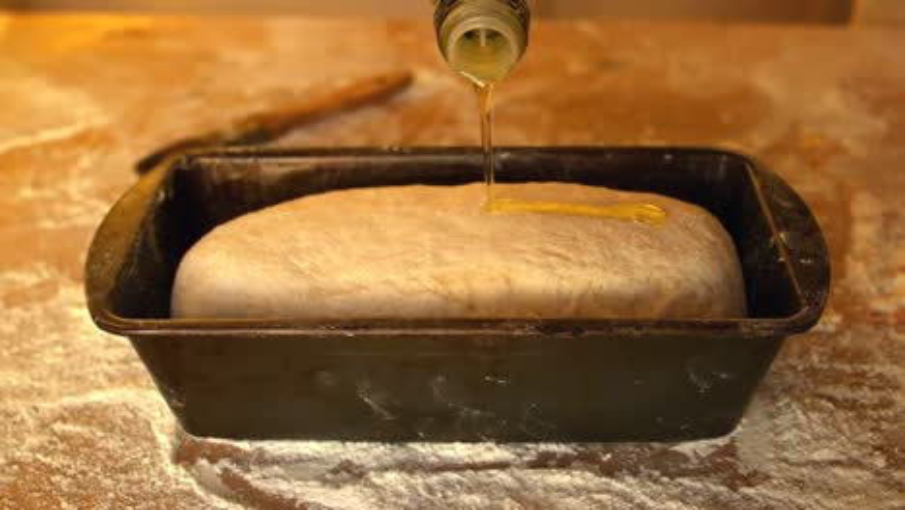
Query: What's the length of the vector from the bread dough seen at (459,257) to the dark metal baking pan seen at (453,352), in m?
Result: 0.056 metres.
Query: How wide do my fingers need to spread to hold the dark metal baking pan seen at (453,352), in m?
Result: 0.113 metres.
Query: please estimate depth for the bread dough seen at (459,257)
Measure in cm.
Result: 53.8 centimetres.
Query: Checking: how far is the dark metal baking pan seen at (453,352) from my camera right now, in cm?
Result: 49.4 centimetres.
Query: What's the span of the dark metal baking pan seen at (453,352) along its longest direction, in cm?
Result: 28.3 centimetres.
